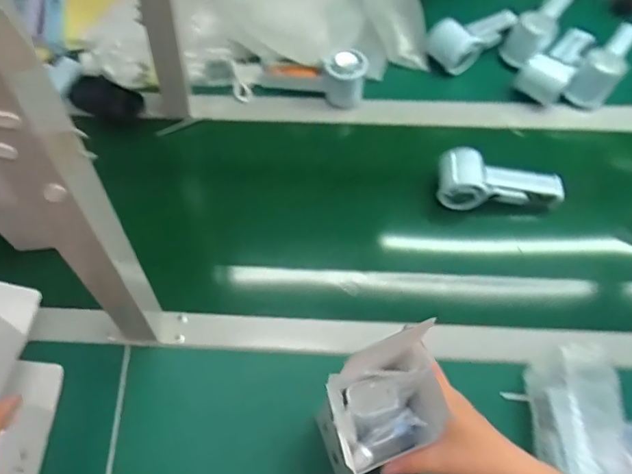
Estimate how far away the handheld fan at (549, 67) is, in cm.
71.3
